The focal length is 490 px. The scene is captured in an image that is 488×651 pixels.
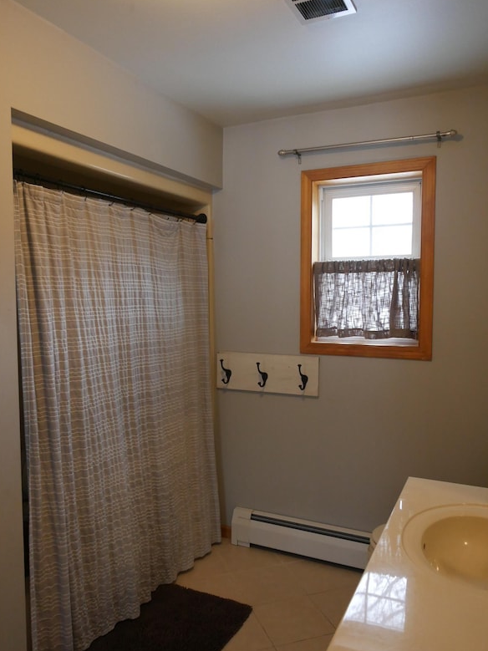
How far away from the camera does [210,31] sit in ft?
6.01

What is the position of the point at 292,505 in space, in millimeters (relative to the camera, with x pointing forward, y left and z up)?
(2846, -288, -1058)

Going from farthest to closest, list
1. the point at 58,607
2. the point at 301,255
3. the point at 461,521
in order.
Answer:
the point at 301,255
the point at 58,607
the point at 461,521

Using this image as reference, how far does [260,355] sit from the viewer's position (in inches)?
113

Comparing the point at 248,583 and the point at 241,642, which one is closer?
the point at 241,642

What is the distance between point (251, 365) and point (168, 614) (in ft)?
4.44

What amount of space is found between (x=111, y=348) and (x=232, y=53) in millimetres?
1333

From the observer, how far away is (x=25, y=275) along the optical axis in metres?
1.81

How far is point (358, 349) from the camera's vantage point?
2.62 meters

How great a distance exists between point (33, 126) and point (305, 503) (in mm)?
2325

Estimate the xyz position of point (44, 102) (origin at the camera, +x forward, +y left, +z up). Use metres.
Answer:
(1.76, 0.71, 0.80)

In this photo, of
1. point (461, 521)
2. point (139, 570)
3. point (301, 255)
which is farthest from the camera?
point (301, 255)

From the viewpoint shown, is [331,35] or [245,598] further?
[245,598]

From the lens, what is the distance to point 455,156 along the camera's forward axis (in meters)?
2.40

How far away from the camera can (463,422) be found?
242 centimetres

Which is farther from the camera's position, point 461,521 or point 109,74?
point 109,74

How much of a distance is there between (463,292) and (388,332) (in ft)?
1.37

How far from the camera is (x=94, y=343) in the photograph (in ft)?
6.85

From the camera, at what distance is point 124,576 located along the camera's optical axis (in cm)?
217

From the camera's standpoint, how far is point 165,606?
2.32 metres

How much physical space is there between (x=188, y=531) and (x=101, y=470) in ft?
2.71

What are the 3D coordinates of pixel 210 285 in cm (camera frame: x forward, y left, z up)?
(298, 21, 24)

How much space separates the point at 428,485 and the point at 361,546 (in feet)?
3.56
